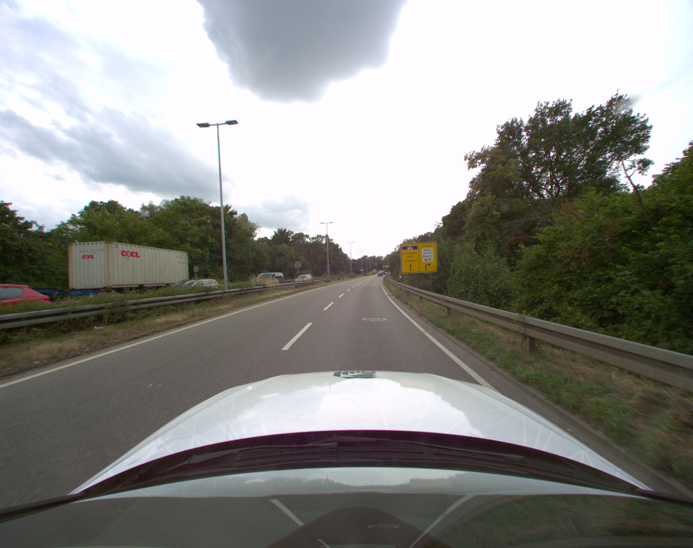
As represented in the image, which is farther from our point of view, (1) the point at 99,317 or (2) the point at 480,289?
(2) the point at 480,289

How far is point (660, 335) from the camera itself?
5458 millimetres

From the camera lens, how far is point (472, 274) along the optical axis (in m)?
14.3

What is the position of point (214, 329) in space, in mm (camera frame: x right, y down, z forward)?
(-3863, 1586, 7316)

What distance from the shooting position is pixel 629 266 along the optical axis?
20.0 feet

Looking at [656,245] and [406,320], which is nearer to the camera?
[656,245]

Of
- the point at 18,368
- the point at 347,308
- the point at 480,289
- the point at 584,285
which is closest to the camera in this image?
the point at 18,368

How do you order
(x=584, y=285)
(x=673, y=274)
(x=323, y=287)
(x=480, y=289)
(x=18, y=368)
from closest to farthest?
1. (x=18, y=368)
2. (x=673, y=274)
3. (x=584, y=285)
4. (x=480, y=289)
5. (x=323, y=287)

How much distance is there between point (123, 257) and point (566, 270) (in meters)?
21.6

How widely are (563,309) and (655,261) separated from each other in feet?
7.27

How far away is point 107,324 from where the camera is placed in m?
7.39

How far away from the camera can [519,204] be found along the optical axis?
21879 mm

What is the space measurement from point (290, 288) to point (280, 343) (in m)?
20.0

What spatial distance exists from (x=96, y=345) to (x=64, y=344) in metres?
0.49

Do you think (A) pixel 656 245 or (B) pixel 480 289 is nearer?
(A) pixel 656 245

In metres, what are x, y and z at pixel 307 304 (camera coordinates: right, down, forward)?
(-2.24, 1.63, 13.30)

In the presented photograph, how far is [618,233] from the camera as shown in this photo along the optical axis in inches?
276

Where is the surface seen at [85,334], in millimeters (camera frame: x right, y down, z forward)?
(-6642, 1535, 6467)

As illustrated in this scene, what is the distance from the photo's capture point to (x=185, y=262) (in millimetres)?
20028

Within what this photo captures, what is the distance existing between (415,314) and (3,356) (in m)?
10.3

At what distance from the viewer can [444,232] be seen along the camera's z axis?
59.8 meters

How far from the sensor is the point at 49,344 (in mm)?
5339

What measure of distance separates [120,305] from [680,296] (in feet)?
45.0
